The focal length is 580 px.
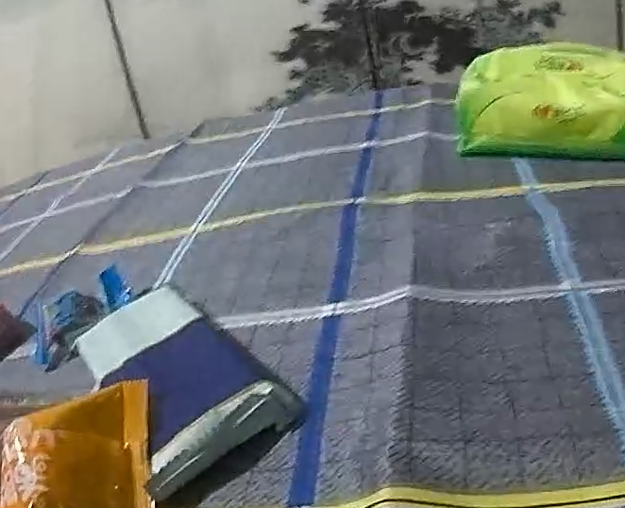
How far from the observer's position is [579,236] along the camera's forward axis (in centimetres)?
26.4

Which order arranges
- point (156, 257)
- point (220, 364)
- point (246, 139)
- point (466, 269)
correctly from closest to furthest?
point (220, 364)
point (466, 269)
point (156, 257)
point (246, 139)

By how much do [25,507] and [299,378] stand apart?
0.112m

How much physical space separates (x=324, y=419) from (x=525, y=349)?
0.255 feet

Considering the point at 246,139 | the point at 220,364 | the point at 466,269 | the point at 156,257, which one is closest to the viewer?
the point at 220,364

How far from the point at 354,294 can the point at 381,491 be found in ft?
0.368

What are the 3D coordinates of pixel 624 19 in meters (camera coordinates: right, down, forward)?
(0.582, -0.497, 0.970)

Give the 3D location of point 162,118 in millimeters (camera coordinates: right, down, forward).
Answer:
(-318, -293, 1186)

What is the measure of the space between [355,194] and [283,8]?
80.5cm

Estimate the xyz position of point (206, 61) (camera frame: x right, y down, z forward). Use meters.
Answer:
(-0.218, -0.388, 1.113)

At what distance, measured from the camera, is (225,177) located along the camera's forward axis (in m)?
0.451

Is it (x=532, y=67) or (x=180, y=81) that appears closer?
(x=532, y=67)

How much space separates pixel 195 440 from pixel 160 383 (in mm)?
39

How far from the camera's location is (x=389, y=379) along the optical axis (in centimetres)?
20.4

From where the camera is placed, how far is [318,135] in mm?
496

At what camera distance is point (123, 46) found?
1116 mm

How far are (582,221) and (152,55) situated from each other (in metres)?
1.043

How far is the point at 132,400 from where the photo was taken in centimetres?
19.3

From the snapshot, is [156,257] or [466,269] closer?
[466,269]

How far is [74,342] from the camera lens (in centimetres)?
27.4

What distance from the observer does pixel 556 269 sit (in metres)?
0.242

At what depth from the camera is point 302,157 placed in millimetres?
451
